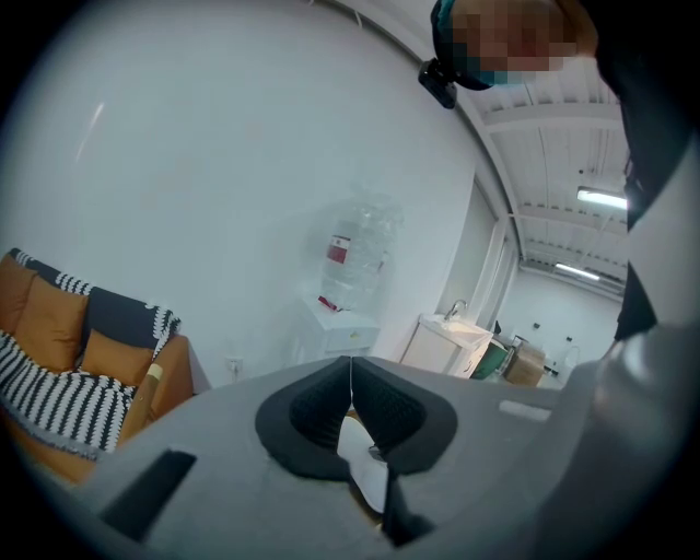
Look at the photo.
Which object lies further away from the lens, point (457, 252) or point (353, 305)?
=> Point (457, 252).
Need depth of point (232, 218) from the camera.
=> Around 580 mm.
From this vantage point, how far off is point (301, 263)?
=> Around 776 mm.
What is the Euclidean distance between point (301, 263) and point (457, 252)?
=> Around 1776 mm.
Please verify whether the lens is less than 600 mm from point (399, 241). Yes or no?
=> No.
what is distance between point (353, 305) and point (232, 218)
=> Around 644 mm.
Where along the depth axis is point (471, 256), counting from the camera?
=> Around 2003 mm.
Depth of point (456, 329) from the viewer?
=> Around 1530 mm.
